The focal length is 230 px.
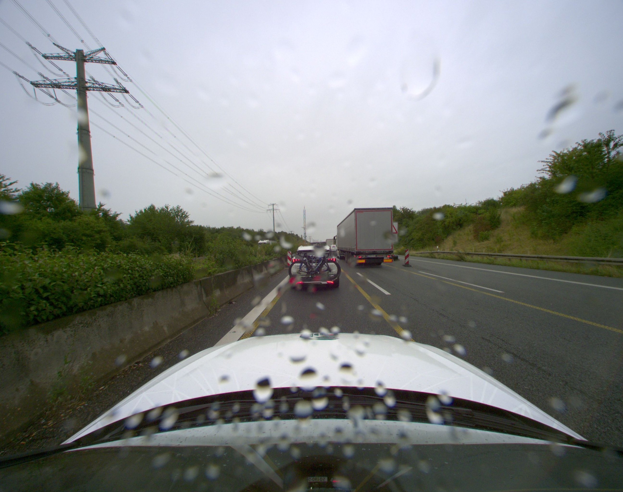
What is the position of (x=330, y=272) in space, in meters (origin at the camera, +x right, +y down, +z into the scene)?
(0.46, 0.88, 7.53)

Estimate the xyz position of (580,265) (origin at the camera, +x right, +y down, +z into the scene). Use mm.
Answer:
(13165, 1028, 11617)

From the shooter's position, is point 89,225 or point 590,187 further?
point 89,225

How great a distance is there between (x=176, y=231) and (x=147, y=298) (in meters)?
42.0

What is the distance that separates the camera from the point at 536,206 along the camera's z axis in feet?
75.8

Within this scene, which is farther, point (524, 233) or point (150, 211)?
point (150, 211)

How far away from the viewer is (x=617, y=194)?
16.1 m

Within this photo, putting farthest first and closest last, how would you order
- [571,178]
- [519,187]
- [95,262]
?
[519,187] → [571,178] → [95,262]

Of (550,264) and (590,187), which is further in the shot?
(590,187)

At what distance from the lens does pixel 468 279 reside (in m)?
9.93

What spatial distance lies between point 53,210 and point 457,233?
5333 cm

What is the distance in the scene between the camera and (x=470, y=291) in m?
7.42

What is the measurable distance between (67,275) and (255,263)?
24.0ft

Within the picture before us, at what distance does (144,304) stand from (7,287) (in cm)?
159

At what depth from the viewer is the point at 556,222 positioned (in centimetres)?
1878

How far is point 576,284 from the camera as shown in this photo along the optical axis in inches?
328

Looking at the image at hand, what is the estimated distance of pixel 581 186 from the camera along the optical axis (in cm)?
1693

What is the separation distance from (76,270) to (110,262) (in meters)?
0.77

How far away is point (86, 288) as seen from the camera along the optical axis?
278 cm

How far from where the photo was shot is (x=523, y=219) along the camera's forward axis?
23.9 metres

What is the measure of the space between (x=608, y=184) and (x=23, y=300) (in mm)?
28554

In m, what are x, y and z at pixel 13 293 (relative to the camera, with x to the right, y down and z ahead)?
(-2.75, 0.44, 2.12)

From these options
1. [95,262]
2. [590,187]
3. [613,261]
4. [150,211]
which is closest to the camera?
[95,262]
